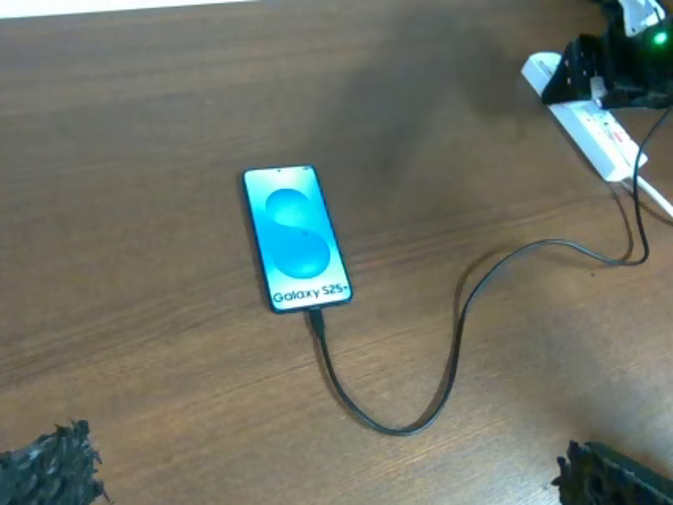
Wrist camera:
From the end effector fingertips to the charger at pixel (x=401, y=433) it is 339 mm.
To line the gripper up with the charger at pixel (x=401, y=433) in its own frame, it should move 53 mm to the right and 222 mm down.
